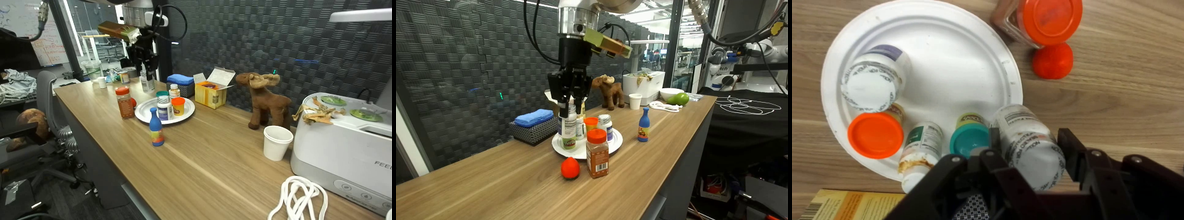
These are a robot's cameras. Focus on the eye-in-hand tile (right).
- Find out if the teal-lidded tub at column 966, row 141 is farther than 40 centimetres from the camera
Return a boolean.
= false
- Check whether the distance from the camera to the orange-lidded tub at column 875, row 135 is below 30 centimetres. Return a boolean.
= true
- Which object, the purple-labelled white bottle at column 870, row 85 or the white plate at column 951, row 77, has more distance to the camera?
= white plate
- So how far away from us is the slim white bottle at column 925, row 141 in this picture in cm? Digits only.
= 23.5
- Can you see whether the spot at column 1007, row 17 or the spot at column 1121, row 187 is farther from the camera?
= spot at column 1007, row 17
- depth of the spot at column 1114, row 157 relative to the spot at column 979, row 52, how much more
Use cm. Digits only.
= 10.5
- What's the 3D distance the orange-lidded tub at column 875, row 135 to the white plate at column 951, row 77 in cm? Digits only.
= 10.4
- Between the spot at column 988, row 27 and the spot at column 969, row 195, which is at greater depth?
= spot at column 988, row 27
